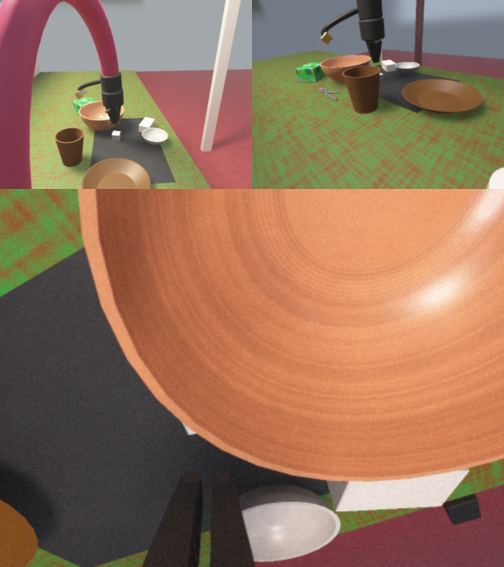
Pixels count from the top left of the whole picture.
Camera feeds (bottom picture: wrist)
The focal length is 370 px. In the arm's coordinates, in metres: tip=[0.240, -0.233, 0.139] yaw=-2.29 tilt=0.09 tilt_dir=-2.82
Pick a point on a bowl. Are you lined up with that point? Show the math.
Bowl: pixel (343, 320)
Where the gripper would land: (205, 409)
Offset right in the image ≈ 0.061 m
Offset up in the image ≈ 0.035 m
Image right, in the arm's axes = (cos(yaw), sin(yaw)) = (cos(-2.29), sin(-2.29)) = (-0.659, -0.752)
Image up, in the arm's axes = (-sin(yaw), cos(yaw)) = (0.752, -0.659)
Move = offset right · image right + offset up · image up = 0.061 · (-0.659, -0.752) + 0.035 · (0.752, -0.659) = (-0.014, -0.069) m
Goal = tip + move = (0.240, -0.233) + (-0.014, -0.069) = (0.226, -0.302) m
Length of the move = √((-0.014)² + (-0.069)²) = 0.070 m
Lined up (within 0.02 m)? 0.070 ≥ 0.02, so no
